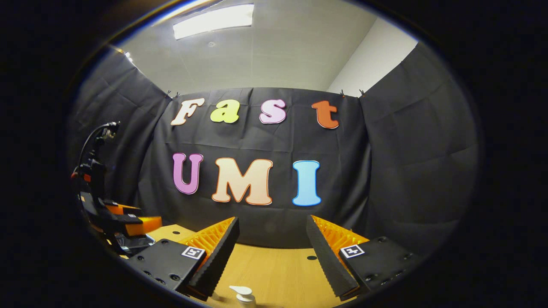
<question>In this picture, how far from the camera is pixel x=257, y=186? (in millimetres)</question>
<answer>815 millimetres</answer>
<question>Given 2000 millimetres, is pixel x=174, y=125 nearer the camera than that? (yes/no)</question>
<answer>yes</answer>
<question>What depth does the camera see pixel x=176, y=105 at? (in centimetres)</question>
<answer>101.7 centimetres</answer>
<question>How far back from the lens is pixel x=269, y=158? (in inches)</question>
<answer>34.7 inches</answer>
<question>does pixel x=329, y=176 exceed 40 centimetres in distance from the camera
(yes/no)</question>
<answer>yes</answer>
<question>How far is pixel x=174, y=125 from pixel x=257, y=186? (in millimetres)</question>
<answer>925 millimetres</answer>
